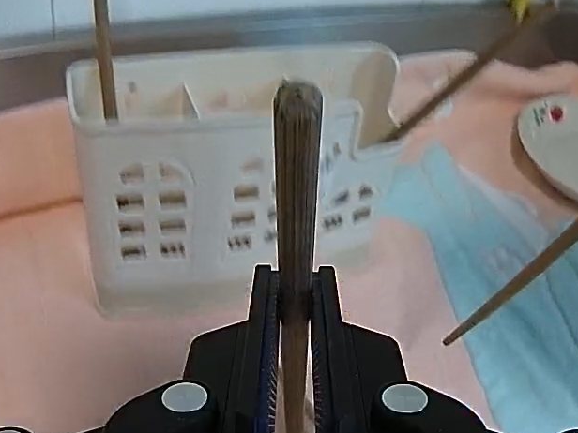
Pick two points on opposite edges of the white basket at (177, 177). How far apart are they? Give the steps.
Actual size ≈ 14.7 cm
Opposite edges: (230, 50), (243, 291)
Apparent size = √((243 − 230)² + (291 − 50)²) = 241 px
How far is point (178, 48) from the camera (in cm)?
41.2
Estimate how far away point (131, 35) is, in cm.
39.7
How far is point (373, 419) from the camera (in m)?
0.076
